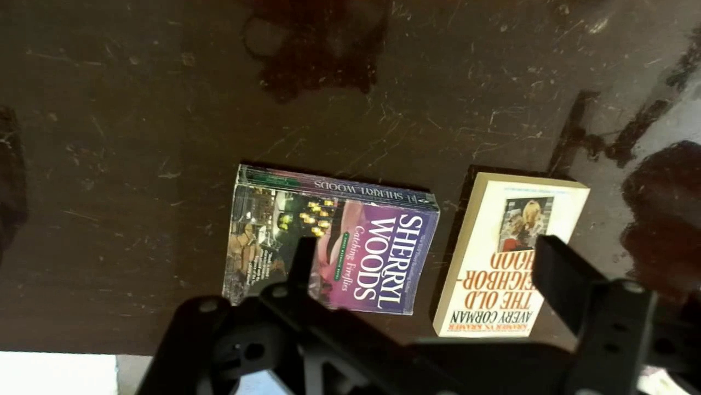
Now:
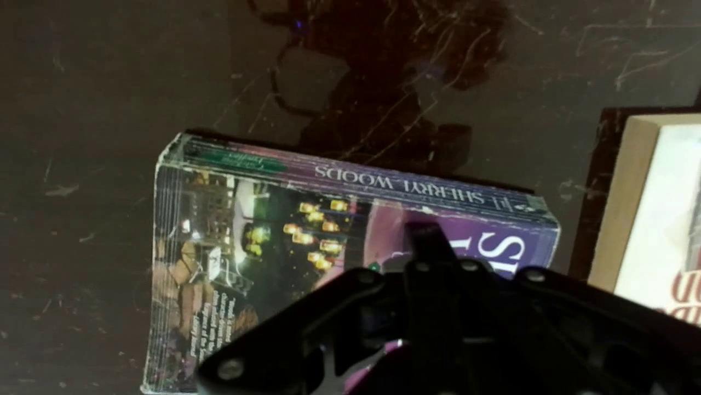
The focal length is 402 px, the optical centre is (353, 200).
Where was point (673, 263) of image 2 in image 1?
[492, 246]
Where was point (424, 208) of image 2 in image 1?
[371, 203]
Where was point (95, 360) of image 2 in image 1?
[159, 280]
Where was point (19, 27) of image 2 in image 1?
[170, 87]
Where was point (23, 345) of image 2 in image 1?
[114, 267]
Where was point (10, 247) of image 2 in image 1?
[125, 205]
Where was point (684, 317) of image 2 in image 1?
[496, 276]
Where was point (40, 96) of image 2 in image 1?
[171, 123]
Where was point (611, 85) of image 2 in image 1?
[470, 156]
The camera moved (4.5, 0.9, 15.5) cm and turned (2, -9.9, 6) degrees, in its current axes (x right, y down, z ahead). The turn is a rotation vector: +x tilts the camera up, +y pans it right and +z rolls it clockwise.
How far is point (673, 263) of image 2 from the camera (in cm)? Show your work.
Same point in image 1: (492, 246)
Lens distortion: small
Corrected for the turn = (492, 246) rotated by (-2, 9.9, -6) degrees = (582, 245)
Shift in x = 582 - 673 = -91 px
Pixels from centre = 582 - 353 = 229 px
Depth = (focal length * move right - pixels from centre * move ahead) / shift = (402 * 4.5 - 229 * 15.5) / (-91) = (1809 - 3549.5) / (-91) = -1740.5 / (-91) = 19.1 cm
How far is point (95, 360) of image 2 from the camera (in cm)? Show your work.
Same point in image 1: (159, 280)
Lens distortion: small
Corrected for the turn = (159, 280) rotated by (-2, 9.9, -6) degrees = (247, 305)
Shift in x = 247 - 95 = 152 px
Pixels from centre = 247 - 353 = -106 px
Depth = (focal length * move right - pixels from centre * move ahead) / shift = (402 * 4.5 - (-106) * 15.5) / 152 = (1809 - (-1643)) / 152 = 3452 / 152 = 22.7 cm
